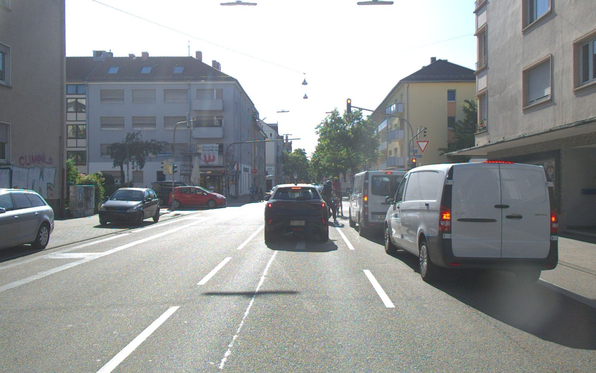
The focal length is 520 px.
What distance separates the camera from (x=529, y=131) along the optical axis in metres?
18.8

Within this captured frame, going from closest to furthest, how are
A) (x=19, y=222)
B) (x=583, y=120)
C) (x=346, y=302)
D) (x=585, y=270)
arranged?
1. (x=346, y=302)
2. (x=585, y=270)
3. (x=19, y=222)
4. (x=583, y=120)

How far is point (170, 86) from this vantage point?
56.5 meters

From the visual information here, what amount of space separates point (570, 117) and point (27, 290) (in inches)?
597

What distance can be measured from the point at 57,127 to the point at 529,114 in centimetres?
1960

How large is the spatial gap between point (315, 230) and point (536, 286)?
718 cm

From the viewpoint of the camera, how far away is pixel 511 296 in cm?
733

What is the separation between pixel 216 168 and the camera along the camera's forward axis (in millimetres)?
56389

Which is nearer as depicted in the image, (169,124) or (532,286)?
(532,286)

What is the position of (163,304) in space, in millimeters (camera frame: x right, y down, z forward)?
(-1770, 1482, 6845)

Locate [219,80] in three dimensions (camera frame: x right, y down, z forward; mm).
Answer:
(-8461, -10902, 56180)

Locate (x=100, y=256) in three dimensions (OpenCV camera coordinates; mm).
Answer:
(-4432, 1492, 11700)

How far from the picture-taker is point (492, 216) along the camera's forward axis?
7.66 m

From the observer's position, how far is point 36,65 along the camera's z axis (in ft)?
70.5

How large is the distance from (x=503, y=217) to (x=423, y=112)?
5014 centimetres

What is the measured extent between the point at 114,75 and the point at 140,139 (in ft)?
24.8

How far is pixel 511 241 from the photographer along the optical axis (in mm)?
7656

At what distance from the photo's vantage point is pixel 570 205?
1605 cm

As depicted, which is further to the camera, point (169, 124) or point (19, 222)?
point (169, 124)

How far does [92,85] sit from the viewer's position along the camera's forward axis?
56674 mm

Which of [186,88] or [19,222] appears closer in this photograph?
[19,222]

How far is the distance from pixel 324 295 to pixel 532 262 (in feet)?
10.2

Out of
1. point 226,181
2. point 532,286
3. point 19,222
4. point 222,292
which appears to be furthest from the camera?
point 226,181
